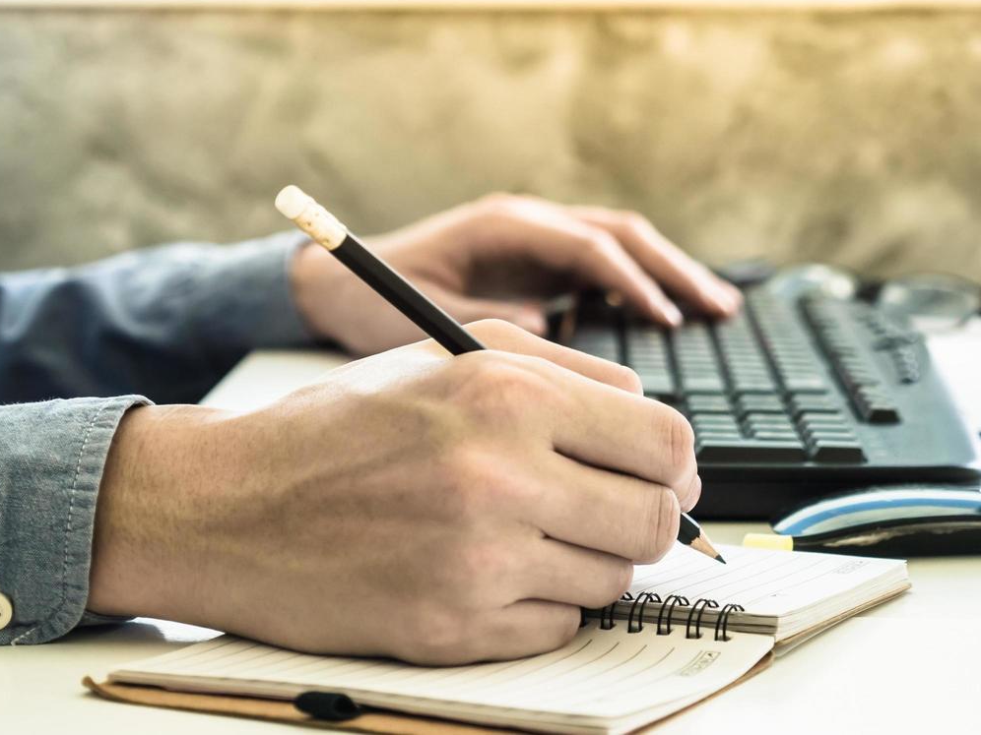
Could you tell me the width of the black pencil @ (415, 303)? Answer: 0.8 centimetres
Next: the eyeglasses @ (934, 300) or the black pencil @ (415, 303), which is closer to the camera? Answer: the black pencil
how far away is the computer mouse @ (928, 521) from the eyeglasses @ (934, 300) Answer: 36.1 centimetres
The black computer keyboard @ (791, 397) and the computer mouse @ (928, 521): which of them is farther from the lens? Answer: the black computer keyboard
